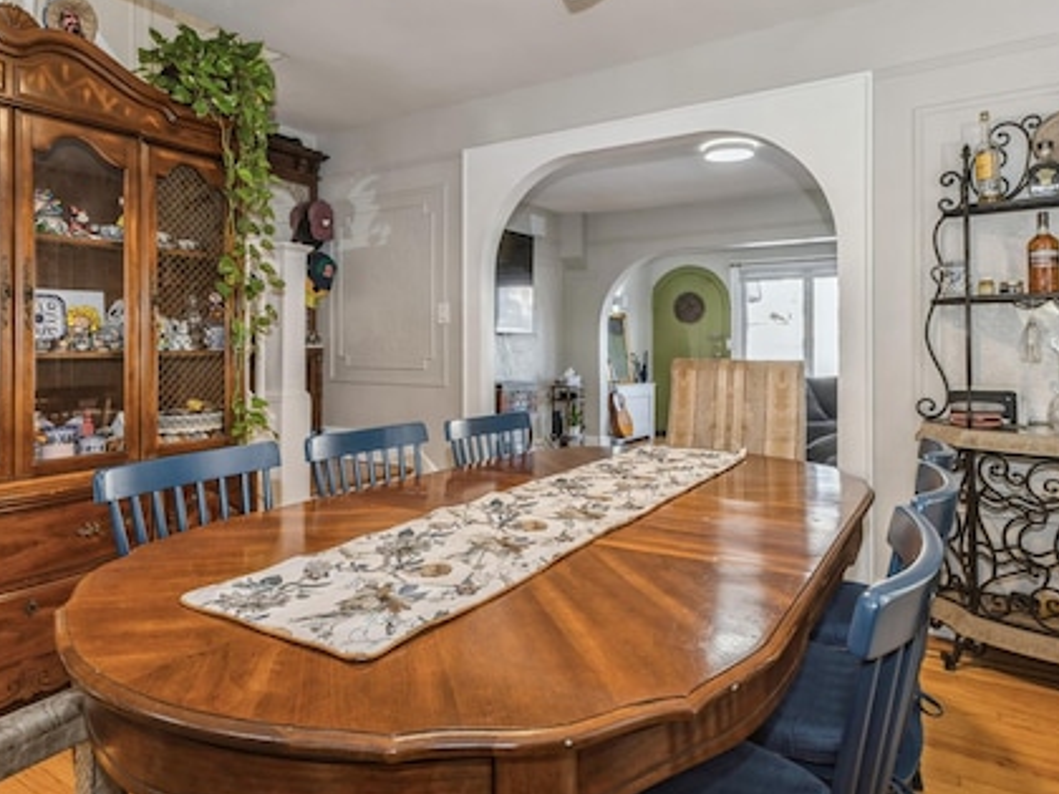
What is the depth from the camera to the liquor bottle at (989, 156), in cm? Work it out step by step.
Edge pixels: (986, 110), (986, 202)
Actual span across the line of sight ≈ 34.6 cm
Span in pixels = 202 − 110 = 92 px
Focal length ≈ 730 px
Depth = focal length × actual span ÷ span in pixels = 730 × 34.6 ÷ 92 = 274.5 cm
